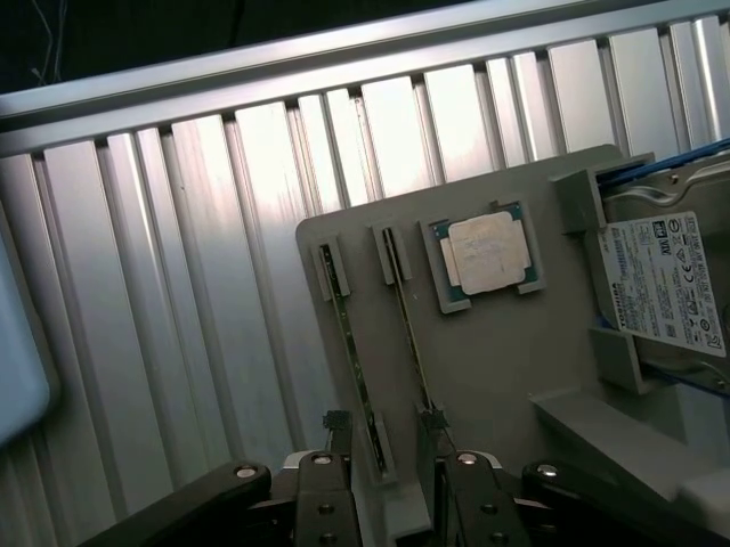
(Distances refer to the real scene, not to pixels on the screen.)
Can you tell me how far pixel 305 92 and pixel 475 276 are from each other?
0.502 feet

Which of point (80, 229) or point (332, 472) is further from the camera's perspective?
point (80, 229)

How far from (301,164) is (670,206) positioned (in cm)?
19.5

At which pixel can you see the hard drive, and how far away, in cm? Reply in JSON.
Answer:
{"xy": [666, 280], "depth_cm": 20.4}

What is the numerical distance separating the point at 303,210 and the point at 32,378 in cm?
17.7

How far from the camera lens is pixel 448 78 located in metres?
0.278

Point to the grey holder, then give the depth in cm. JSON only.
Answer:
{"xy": [491, 365], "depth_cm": 27.5}

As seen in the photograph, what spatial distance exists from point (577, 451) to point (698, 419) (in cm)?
8.6

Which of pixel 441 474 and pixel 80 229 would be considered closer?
pixel 441 474

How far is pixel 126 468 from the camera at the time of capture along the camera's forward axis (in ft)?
0.908

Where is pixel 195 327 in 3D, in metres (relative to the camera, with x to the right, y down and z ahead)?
(-0.104, 0.030, 0.277)

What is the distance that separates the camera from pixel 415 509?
256 mm

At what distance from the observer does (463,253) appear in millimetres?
260

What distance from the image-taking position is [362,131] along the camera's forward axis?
0.914 feet

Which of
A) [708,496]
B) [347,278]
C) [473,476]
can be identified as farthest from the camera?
[347,278]

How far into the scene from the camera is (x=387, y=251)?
25.5cm

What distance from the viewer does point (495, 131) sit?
0.919 ft

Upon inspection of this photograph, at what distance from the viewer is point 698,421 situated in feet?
0.943

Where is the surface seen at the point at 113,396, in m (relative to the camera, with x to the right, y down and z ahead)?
(-0.155, 0.072, 0.276)
